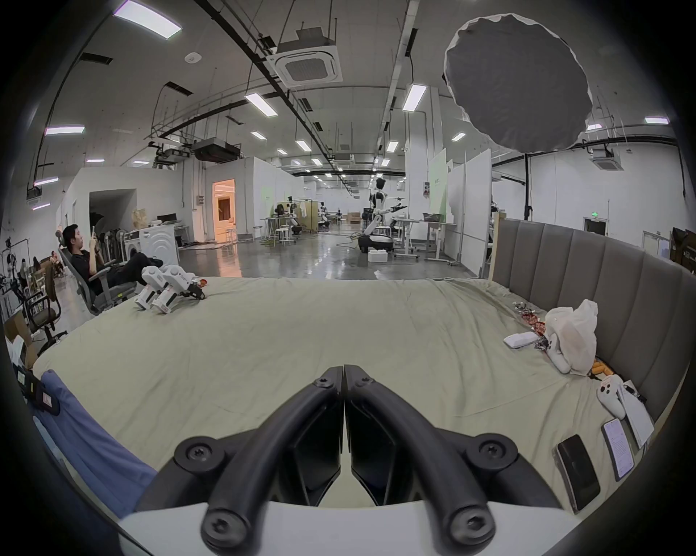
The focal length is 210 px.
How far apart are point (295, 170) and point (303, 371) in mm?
7965

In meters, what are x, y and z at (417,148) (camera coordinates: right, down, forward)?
(1.966, -3.690, 4.902)

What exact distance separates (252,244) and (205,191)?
3.232m

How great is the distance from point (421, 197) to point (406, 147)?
1625 mm

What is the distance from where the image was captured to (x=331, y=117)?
18.853ft

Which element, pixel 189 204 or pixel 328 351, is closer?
pixel 328 351

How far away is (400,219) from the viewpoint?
3669mm

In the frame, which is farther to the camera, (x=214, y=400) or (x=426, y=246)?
(x=426, y=246)

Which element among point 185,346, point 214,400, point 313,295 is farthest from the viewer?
point 313,295

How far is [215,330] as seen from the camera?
0.534m

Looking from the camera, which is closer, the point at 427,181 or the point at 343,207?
the point at 427,181

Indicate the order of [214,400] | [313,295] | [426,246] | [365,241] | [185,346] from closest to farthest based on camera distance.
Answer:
[214,400] → [185,346] → [313,295] → [365,241] → [426,246]

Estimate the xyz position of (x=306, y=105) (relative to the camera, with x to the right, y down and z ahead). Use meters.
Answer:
(-1.359, -5.692, 5.132)

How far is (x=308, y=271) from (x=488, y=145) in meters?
7.990

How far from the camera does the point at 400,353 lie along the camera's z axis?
0.467 m

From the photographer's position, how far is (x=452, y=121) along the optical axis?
4779mm

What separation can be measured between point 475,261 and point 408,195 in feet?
11.251

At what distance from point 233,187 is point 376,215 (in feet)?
18.062

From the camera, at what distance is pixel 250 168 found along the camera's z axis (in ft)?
18.961

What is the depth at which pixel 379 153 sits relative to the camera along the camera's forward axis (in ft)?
21.511

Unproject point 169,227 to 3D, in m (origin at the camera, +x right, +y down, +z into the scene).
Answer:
(-2.276, -0.653, 1.924)

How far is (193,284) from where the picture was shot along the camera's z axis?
739mm

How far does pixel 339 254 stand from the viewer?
13.440ft
